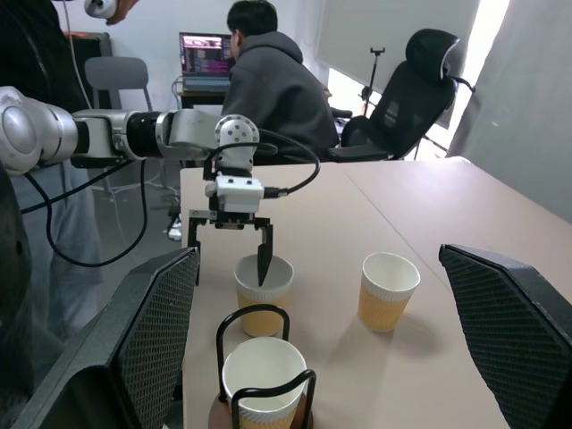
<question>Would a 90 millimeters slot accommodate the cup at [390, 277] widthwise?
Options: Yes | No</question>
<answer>Yes</answer>
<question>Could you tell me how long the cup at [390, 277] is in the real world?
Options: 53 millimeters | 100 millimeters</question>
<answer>100 millimeters</answer>
